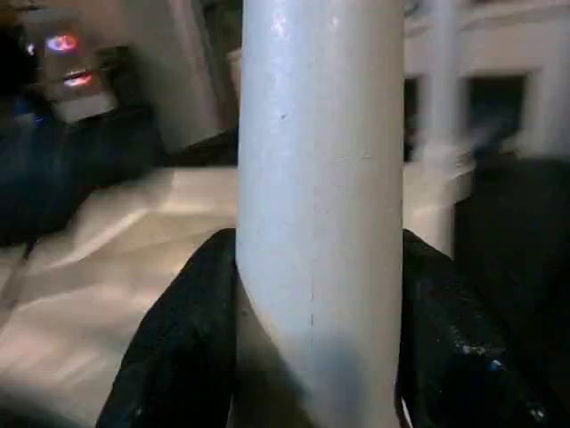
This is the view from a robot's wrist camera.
(1) How far away does the upright white leg at (319, 222) sit from the point where this was shot?
Solution: The picture puts the upright white leg at (319, 222) at a depth of 0.071 meters.
(2) Give the depth of the spot at pixel (269, 141) relative to the camera.
Solution: The camera sees the spot at pixel (269, 141) at a depth of 0.074 meters.
(3) Please estimate how far the spot at pixel (251, 316) lies from the upright white leg at (319, 222).
Solution: The distance separating the spot at pixel (251, 316) and the upright white leg at (319, 222) is roughly 0.026 meters.
(4) What distance separates the spot at pixel (328, 412) from the camera?
Solution: Relative to the camera, the spot at pixel (328, 412) sits at a depth of 0.074 meters.
(5) how far is it the spot at pixel (328, 412) to the spot at pixel (361, 120)
Solution: The spot at pixel (328, 412) and the spot at pixel (361, 120) are 0.062 meters apart.
(6) depth of the spot at pixel (315, 34)
Solution: Relative to the camera, the spot at pixel (315, 34) sits at a depth of 0.070 meters.
(7) In the actual world, the spot at pixel (331, 381) is how far from the spot at pixel (315, 34)?
Solution: The distance from the spot at pixel (331, 381) to the spot at pixel (315, 34) is 0.071 meters.
(8) Along the viewing direction, how far away is the spot at pixel (253, 163)?
Solution: The camera sees the spot at pixel (253, 163) at a depth of 0.077 meters.
